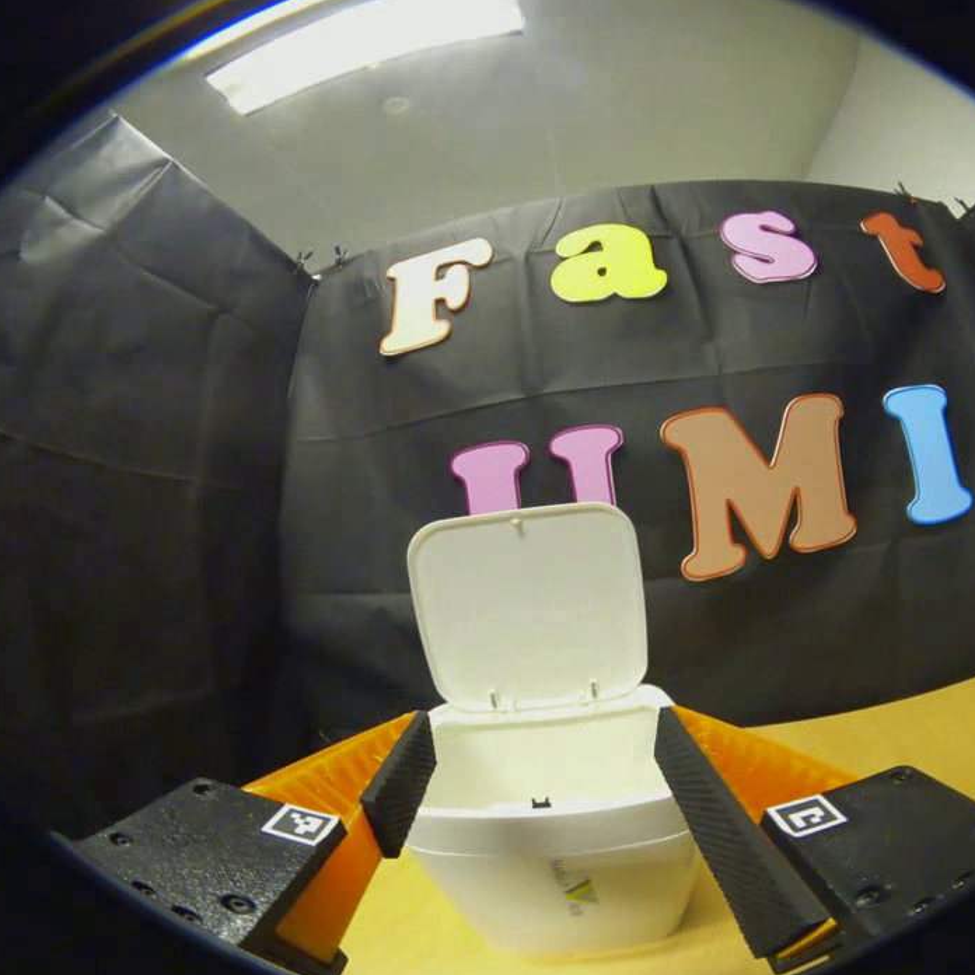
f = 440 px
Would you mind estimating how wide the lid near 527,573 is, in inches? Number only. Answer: 7.2
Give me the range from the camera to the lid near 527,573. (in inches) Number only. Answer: 13.2
